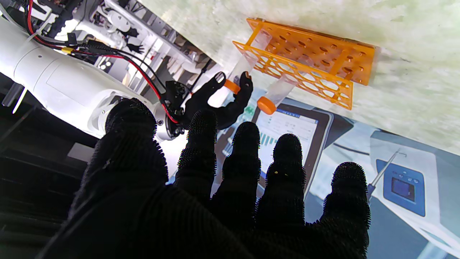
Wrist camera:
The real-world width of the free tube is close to 3.3 centimetres.
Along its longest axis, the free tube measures 7.2 centimetres.
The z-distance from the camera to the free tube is 31.9 centimetres.
